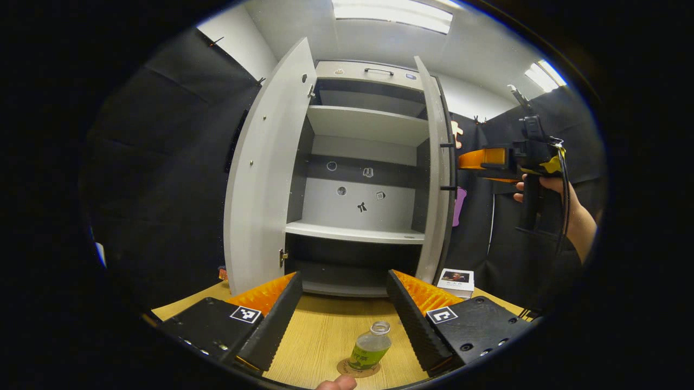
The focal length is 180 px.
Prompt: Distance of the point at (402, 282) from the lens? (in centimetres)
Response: ~12.0 cm

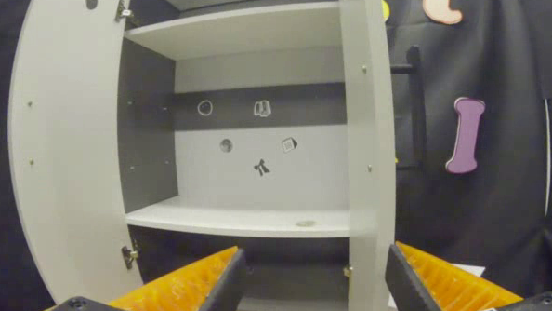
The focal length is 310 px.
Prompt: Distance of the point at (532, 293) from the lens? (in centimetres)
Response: ~74.9 cm

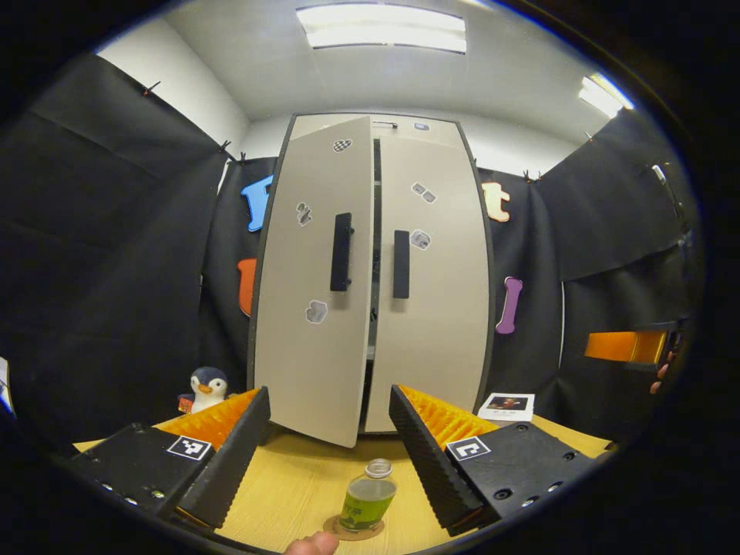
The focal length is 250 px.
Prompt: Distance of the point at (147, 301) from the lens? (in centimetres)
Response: ~60.6 cm

